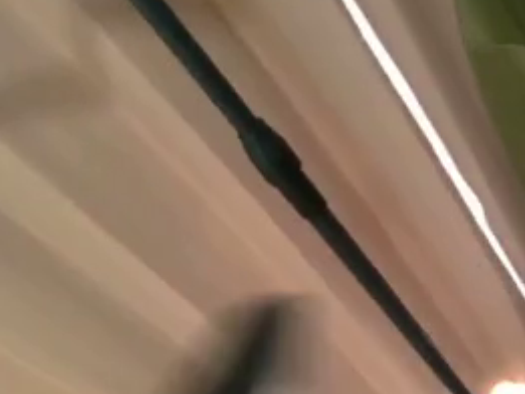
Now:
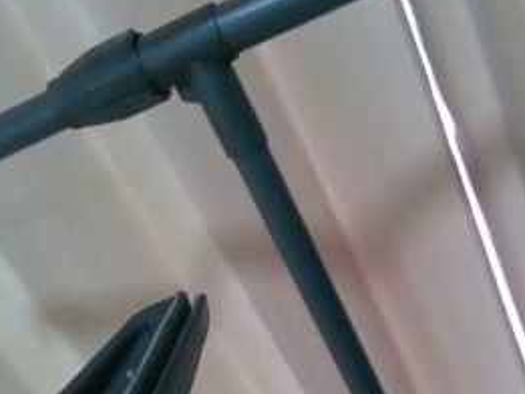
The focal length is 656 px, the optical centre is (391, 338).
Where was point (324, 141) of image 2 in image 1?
out of view
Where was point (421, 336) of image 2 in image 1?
[286, 59]
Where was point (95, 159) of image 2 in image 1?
out of view
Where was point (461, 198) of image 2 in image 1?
out of view
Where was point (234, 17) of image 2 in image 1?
out of view
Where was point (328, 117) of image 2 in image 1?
out of view
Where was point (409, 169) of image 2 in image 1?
out of view
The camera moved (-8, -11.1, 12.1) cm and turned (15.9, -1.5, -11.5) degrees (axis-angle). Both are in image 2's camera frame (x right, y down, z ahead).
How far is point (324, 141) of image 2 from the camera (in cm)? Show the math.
Match in image 1: out of view, so can't triangulate
Estimated depth ≈ 52.4 cm
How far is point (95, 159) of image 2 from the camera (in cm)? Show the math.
Match in image 1: out of view, so can't triangulate
Estimated depth ≈ 48.1 cm
